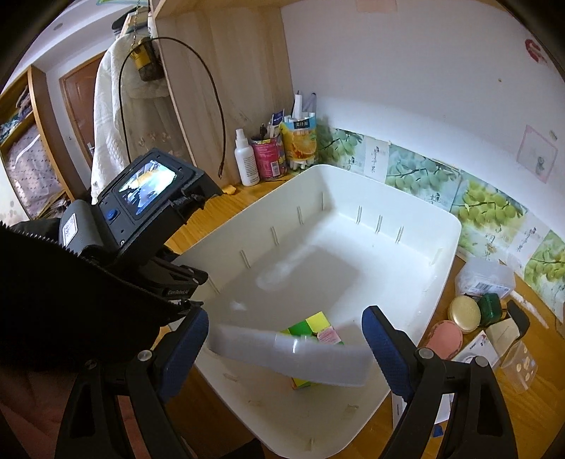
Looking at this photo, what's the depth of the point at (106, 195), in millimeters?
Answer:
151 millimeters
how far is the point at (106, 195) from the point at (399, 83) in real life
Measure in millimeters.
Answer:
459 millimeters
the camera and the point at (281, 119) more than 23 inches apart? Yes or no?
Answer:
no
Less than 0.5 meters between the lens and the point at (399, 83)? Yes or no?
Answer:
yes
